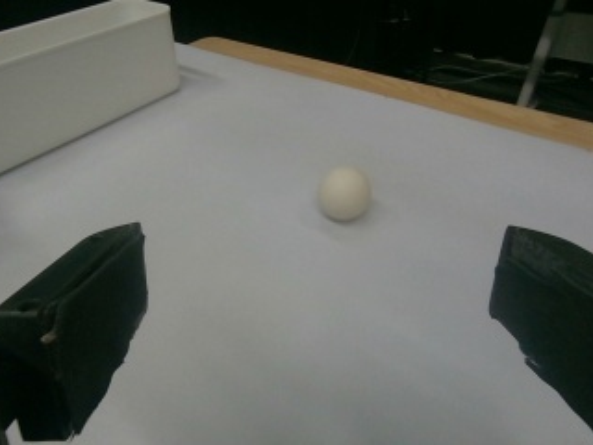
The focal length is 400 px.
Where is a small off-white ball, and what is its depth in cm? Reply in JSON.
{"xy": [345, 190], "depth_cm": 28.5}
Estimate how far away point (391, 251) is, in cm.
28.3
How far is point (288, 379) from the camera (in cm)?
22.0
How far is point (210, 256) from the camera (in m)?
0.290
